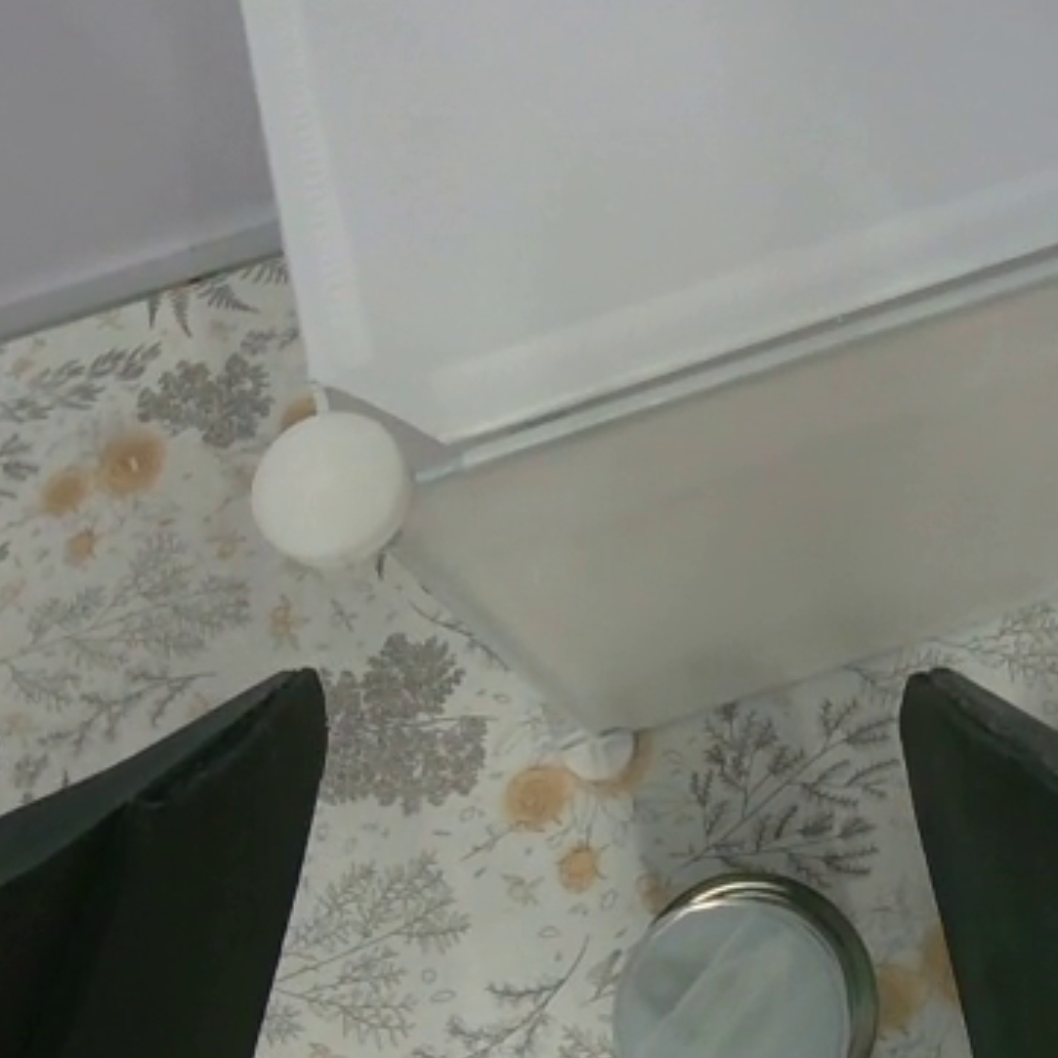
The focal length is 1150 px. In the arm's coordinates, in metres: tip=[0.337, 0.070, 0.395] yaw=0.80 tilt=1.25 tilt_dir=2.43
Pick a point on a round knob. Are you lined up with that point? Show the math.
Round knob: at (332, 485)
Where the gripper would land, going straight down: (793, 908)
Gap right in the picture ≈ -0.077 m
Gap up in the picture ≈ 0.068 m
Picture right, in the arm's axes = (cos(yaw), sin(yaw)) = (cos(0.80), sin(0.80)) = (0.697, 0.717)
Picture up, in the arm's axes = (-sin(yaw), cos(yaw)) = (-0.717, 0.697)
Move = gap right × picture right + gap up × picture up = -0.077 × (0.697, 0.717) + 0.068 × (-0.717, 0.697) = (-0.102, -0.008) m
New position = tip + move = (0.337, 0.070) + (-0.102, -0.008) = (0.235, 0.062) m
Distance to move = √((-0.102)² + (-0.008)²) = 0.102 m
Lined up (within 0.02 m)? 0.102 ≥ 0.02, so no
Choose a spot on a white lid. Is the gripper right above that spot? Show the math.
White lid: at (731, 997)
Where the gripper would land, going straight down: (793, 908)
Gap right in the picture ≈ -0.008 m
Gap up in the picture ≈ -0.037 m
Picture right, in the arm's axes = (cos(yaw), sin(yaw)) = (cos(0.80), sin(0.80)) = (0.697, 0.717)
Picture up, in the arm's axes = (-sin(yaw), cos(yaw)) = (-0.717, 0.697)
Move = gap right × picture right + gap up × picture up = -0.008 × (0.697, 0.717) + (-0.037) × (-0.717, 0.697) = (0.021, -0.032) m
New position = tip + move = (0.337, 0.070) + (0.021, -0.032) = (0.358, 0.038) m
Distance to move = √(0.021² + (-0.032)²) = 0.038 m
Lined up (within 0.02 m)? 0.038 ≥ 0.02, so no
